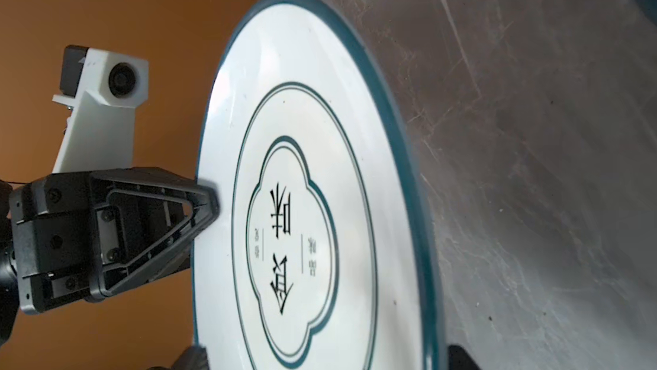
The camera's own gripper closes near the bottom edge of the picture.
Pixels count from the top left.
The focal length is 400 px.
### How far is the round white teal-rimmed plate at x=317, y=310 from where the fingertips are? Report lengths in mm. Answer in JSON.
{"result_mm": 28}

